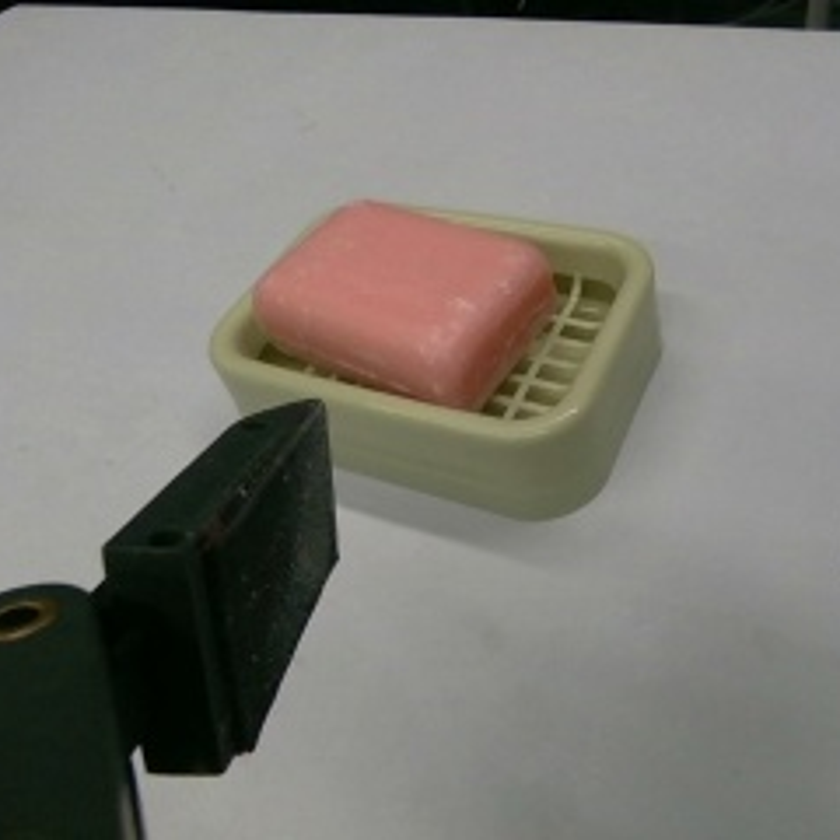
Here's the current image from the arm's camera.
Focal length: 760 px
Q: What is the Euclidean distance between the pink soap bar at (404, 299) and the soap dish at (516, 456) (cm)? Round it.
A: 5 centimeters
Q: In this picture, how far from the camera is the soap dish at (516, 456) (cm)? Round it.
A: 19 centimeters
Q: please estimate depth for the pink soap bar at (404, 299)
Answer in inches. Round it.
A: 8 inches
